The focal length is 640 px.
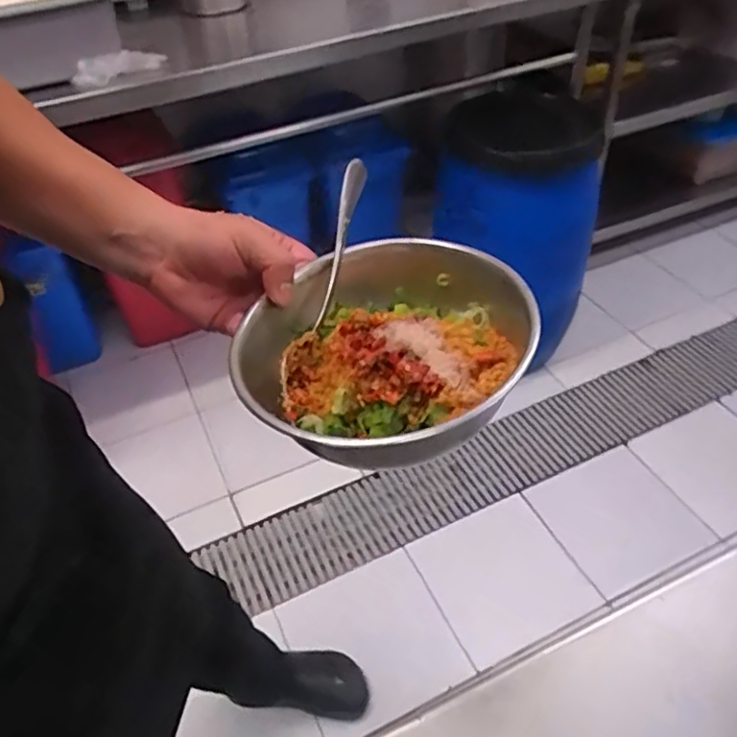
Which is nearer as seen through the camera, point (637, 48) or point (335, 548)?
point (335, 548)

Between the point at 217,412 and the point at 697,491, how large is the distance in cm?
114.4

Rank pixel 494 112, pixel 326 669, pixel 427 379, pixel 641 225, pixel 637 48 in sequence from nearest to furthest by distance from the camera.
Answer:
1. pixel 427 379
2. pixel 326 669
3. pixel 494 112
4. pixel 637 48
5. pixel 641 225

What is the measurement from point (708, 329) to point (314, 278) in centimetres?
169.4

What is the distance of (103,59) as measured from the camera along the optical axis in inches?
40.13

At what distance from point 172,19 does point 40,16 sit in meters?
0.403

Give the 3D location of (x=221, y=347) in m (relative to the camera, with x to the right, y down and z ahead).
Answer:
(-0.419, -0.059, 1.806)

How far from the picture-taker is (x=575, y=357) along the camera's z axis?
1781 mm

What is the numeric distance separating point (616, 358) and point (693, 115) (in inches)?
27.00

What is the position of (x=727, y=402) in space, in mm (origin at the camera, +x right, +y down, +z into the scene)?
(887, 84, 1567)

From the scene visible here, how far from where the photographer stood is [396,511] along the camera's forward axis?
4.726 ft

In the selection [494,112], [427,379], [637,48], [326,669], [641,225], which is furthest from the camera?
[641,225]

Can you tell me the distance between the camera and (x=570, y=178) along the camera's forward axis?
1374 millimetres

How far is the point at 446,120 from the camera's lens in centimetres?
154.5

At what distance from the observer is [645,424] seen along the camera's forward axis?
1545mm

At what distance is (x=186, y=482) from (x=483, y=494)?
687 mm

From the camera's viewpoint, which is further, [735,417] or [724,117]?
[724,117]

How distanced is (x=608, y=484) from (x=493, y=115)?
35.57 inches

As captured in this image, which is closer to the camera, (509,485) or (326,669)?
(326,669)

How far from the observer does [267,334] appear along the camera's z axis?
1.331ft

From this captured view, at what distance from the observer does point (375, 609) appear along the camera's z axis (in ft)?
4.223

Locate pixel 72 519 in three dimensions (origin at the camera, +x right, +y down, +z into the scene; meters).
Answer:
(-0.231, 0.118, 0.495)

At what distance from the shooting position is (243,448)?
1.554 metres
